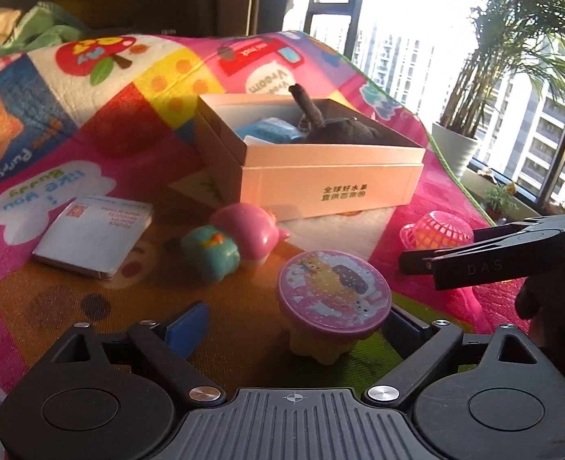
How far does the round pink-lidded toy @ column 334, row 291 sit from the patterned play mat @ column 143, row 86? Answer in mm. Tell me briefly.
roughly 374mm
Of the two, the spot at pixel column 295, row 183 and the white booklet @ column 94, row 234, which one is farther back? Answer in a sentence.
The spot at pixel column 295, row 183 sits farther back.
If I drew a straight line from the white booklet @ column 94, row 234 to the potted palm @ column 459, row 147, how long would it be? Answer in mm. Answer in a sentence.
That's roughly 1739mm.
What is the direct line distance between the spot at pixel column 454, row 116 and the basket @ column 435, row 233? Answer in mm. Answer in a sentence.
They're about 1688mm apart.
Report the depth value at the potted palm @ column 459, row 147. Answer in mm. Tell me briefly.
Maybe 1441mm.
